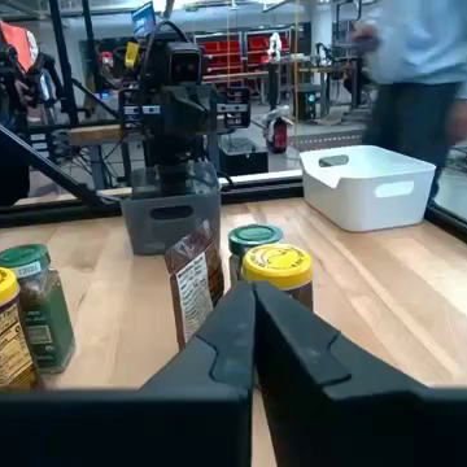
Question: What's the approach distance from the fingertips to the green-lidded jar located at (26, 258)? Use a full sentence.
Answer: The fingertips would draw level with the green-lidded jar located at (26, 258) after a forward move of 21.0 centimetres.

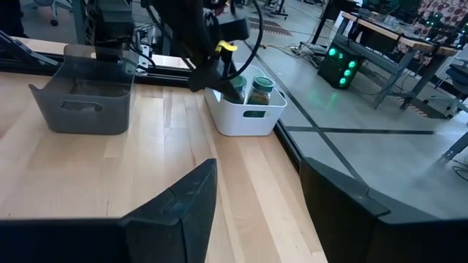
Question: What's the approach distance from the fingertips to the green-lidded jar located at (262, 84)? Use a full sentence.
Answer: The fingertips would draw level with the green-lidded jar located at (262, 84) after a forward move of 37.7 centimetres.

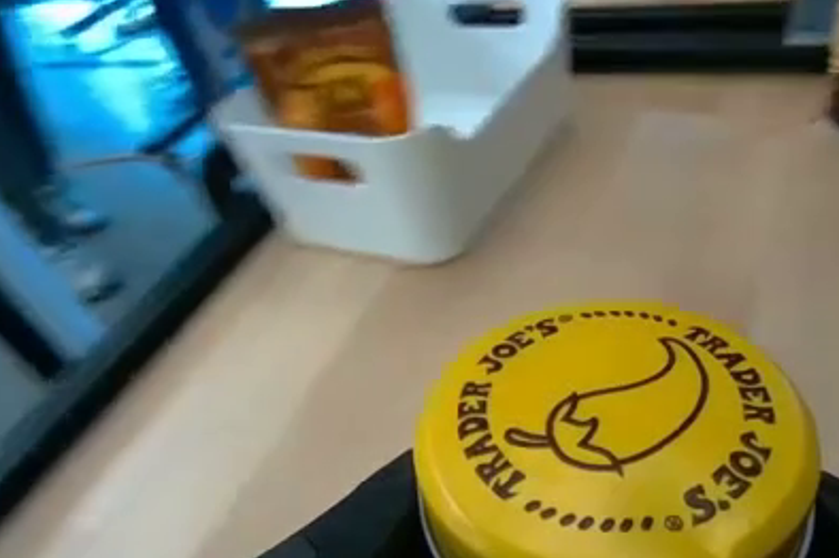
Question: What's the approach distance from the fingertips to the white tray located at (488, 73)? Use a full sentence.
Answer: The fingertips would draw level with the white tray located at (488, 73) after a forward move of 41.8 centimetres.

